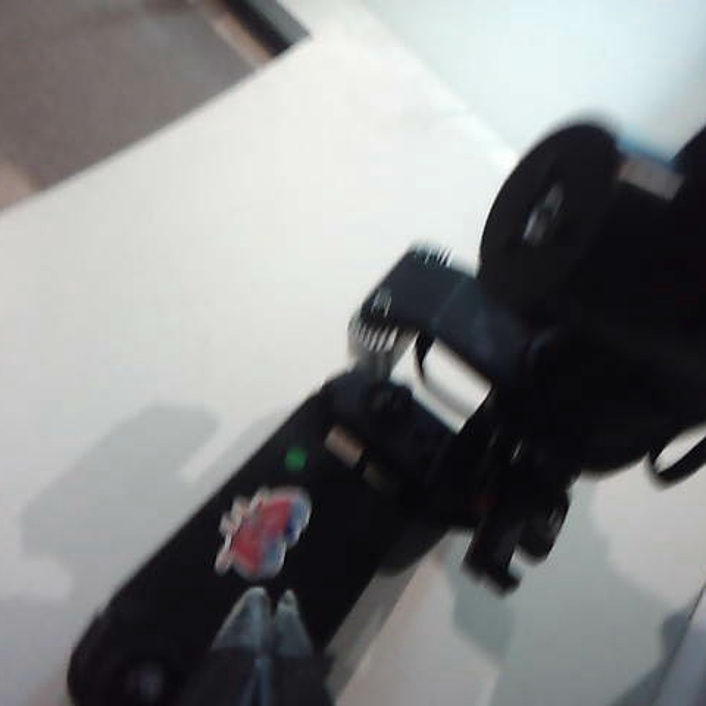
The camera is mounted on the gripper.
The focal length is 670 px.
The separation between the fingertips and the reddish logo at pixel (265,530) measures 22 centimetres.
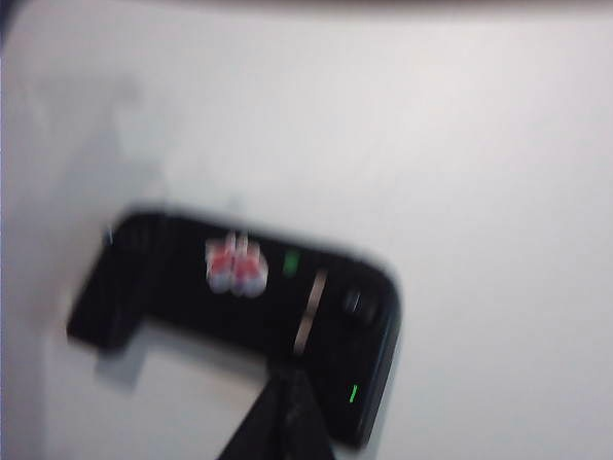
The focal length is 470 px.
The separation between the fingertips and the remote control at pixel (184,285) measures 24 centimetres.
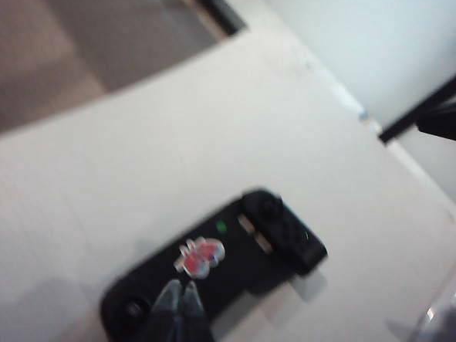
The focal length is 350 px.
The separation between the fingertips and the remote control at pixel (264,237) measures 29 centimetres.
